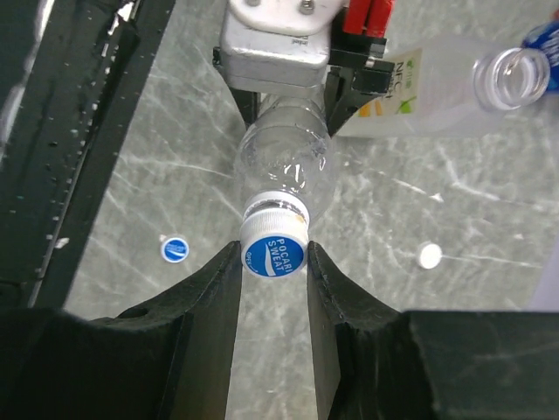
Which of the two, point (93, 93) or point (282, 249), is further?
point (93, 93)

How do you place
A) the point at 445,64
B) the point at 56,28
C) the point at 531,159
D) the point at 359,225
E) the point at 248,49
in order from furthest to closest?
the point at 531,159, the point at 359,225, the point at 56,28, the point at 445,64, the point at 248,49

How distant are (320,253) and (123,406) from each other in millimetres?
85

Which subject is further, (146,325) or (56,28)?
(56,28)

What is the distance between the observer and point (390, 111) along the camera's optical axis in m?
0.309

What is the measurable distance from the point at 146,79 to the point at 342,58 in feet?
0.956

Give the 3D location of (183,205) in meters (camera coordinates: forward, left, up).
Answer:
(0.392, 0.117, 0.003)

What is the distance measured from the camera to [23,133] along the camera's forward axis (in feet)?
1.080

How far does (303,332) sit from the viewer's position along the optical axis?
47.5cm

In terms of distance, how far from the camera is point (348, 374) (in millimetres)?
57

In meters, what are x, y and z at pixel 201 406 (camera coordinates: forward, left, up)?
(0.086, 0.021, -0.050)

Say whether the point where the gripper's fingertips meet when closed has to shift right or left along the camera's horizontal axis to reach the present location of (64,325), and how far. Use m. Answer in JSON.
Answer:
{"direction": "left", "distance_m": 0.021}

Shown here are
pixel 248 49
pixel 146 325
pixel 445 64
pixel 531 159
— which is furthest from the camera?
pixel 531 159

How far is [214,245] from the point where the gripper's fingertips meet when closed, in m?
0.276

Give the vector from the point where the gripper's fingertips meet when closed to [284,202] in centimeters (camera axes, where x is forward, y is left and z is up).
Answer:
(1.0, -0.5, 2.1)

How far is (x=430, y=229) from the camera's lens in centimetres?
51.4

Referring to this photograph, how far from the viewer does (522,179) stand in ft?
1.829

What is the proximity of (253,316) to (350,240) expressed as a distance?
164 millimetres

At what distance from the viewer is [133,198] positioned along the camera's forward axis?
1.226 ft

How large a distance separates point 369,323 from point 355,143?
0.402m

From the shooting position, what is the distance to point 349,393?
0.064 m

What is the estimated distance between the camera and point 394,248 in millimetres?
498

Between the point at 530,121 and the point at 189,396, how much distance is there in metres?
0.644

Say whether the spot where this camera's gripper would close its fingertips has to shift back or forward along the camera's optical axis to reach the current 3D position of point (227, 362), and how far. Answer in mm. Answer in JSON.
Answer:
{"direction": "back", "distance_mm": 27}

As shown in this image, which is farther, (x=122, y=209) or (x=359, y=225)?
(x=359, y=225)

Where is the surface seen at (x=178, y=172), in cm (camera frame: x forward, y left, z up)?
(38.4, 12.0, 3.9)

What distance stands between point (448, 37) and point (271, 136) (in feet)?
0.574
